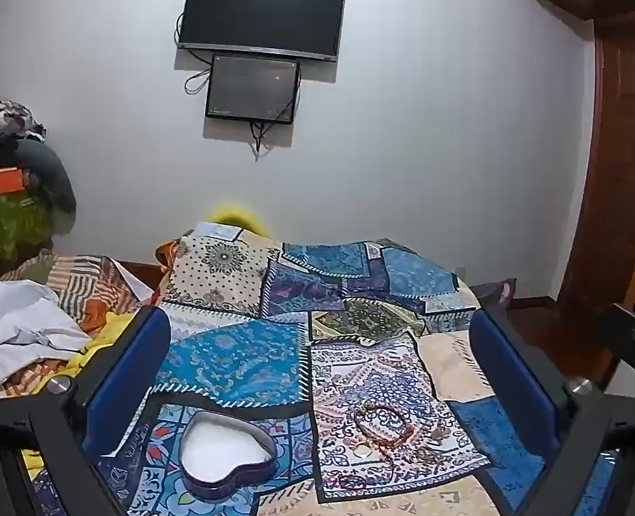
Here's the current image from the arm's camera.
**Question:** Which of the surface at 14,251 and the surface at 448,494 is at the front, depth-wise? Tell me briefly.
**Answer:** The surface at 448,494 sits closer.

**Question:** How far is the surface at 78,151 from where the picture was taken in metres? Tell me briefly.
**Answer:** Looks like 1.45 metres.

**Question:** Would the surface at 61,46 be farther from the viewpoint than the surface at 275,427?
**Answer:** yes

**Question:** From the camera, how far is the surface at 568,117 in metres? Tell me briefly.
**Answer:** Estimated at 1.73 metres.

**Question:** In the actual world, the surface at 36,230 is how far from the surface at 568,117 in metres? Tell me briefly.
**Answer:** About 3.09 metres, straight-line.

